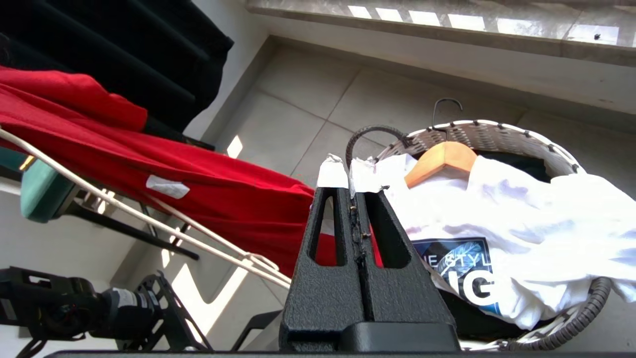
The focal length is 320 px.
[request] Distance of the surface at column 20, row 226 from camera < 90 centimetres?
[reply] No.
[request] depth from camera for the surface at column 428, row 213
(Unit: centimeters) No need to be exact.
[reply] I'd estimate 50 centimetres.
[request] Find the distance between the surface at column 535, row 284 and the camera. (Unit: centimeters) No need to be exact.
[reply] Maybe 37 centimetres.
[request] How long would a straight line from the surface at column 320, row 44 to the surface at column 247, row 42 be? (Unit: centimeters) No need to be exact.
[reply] 39 centimetres
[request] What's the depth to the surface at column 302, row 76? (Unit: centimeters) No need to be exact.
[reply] Roughly 138 centimetres from the viewpoint.
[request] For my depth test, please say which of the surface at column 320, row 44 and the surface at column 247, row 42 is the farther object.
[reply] The surface at column 247, row 42 sits farther back.
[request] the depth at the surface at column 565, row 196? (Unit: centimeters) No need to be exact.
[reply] The camera is 40 centimetres from the surface at column 565, row 196.
